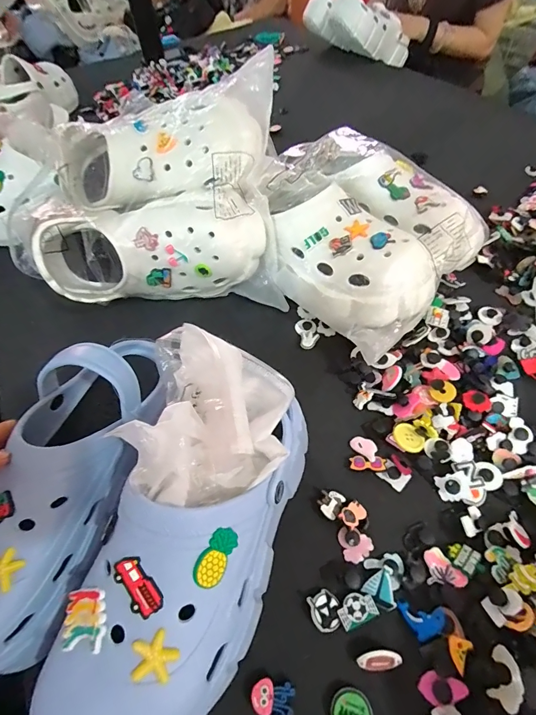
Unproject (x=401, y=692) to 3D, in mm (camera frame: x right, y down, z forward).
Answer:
(89, 225, 249)

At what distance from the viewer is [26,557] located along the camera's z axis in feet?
0.787

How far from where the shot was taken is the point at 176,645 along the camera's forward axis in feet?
0.694

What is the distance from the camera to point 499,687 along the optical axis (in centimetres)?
24.5

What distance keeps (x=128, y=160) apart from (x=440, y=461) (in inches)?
17.75

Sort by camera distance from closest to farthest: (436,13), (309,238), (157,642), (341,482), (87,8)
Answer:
(157,642) < (341,482) < (309,238) < (436,13) < (87,8)

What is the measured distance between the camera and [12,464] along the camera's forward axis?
0.832ft

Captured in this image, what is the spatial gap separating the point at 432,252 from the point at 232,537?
1.075 feet

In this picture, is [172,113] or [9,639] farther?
[172,113]

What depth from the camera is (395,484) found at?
0.330 meters

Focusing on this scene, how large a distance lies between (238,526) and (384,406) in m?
0.202

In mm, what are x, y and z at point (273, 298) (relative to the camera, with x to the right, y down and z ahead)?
(7, -73, 455)

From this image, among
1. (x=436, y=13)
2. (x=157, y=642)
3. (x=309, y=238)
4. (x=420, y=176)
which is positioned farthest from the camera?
(x=436, y=13)

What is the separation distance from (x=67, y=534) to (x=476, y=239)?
1.613 ft

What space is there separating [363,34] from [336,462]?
1.057 metres

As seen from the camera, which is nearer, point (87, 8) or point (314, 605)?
point (314, 605)

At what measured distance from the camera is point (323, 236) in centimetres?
40.0

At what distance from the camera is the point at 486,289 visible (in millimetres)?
464

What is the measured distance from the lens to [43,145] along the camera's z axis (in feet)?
1.777

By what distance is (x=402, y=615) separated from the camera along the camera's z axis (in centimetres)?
27.3

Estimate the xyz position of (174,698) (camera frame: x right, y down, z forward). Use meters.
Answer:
(-0.052, 0.188, 0.205)

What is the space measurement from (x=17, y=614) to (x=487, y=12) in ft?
4.660

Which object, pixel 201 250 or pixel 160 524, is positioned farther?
pixel 201 250
